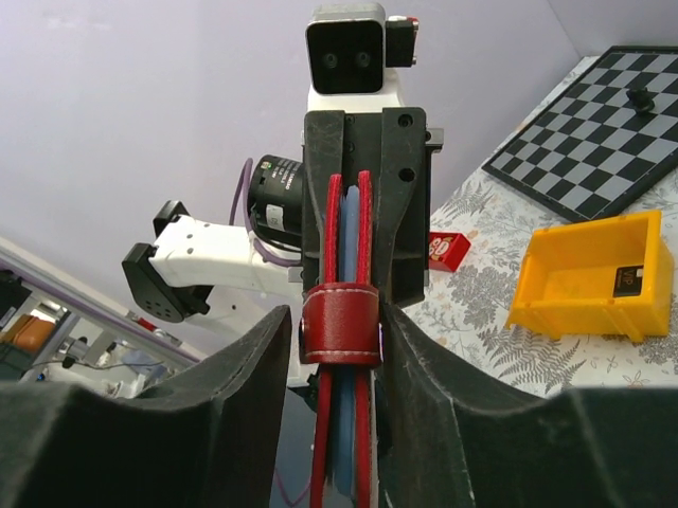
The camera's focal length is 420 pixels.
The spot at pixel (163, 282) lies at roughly 17.8 in from the camera.
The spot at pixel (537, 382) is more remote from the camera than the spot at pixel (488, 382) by 16.6 in.
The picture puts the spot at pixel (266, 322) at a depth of 4.9 in.
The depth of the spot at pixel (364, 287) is 5.2 in.
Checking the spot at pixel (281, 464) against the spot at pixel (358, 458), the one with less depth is the spot at pixel (358, 458).
